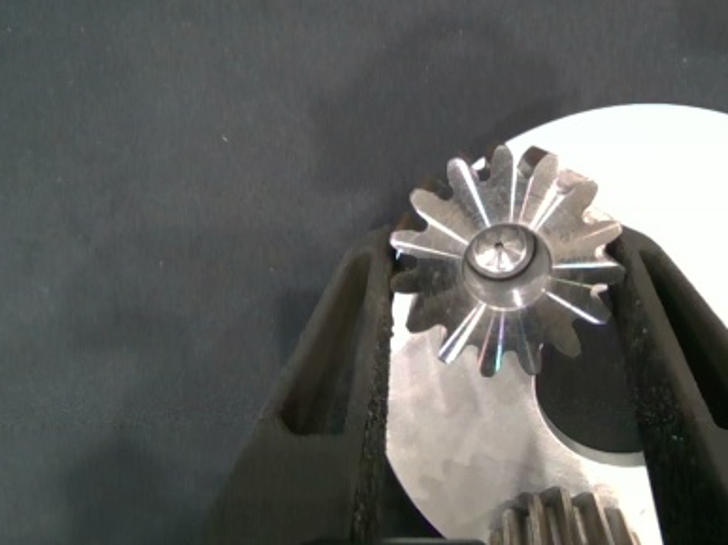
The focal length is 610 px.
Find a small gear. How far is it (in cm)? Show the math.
Location: (512, 274)
Edges: (502, 146), (511, 349)
Apparent size = √((511 − 502)² + (349 − 146)²) = 203 px
Real size ≈ 3.6 cm
Distance = focal length × real size / apparent size = 610 × 3.6 / 203 = 10.8 cm
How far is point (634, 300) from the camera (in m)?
0.101
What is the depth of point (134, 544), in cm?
18.8
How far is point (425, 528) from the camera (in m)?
0.180
